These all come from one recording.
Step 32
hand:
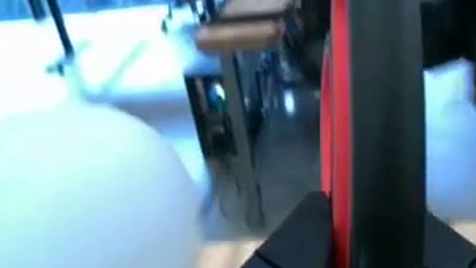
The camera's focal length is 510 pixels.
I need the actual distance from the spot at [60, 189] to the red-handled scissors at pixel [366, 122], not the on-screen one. 32.4 cm
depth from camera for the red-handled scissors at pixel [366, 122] Roughly 6.6 cm from the viewpoint.
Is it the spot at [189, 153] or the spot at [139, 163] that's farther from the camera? The spot at [189, 153] is more distant.
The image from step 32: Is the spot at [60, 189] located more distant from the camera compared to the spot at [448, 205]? no
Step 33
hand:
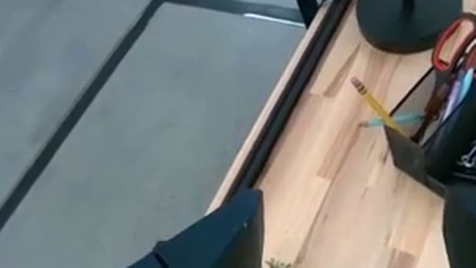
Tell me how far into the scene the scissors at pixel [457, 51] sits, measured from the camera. Its depth is about 49.0 cm.
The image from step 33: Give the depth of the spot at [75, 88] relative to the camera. Maybe 225.3 cm.
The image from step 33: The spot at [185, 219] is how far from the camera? Approximately 170.5 cm.
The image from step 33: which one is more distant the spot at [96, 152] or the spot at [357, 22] The spot at [96, 152], I'd say.
